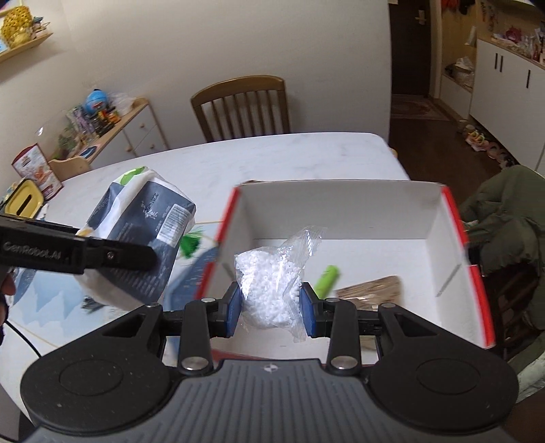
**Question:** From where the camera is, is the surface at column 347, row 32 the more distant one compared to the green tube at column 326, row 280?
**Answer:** Yes.

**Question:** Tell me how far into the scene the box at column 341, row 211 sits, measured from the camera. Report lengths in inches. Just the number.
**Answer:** 13.1

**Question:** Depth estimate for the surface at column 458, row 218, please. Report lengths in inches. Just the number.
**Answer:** 9.0

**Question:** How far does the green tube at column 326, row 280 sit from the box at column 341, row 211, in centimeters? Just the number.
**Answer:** 9.3

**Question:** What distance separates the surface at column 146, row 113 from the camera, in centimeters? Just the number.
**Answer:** 115.3

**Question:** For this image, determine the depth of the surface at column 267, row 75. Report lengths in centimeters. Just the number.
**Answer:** 99.6

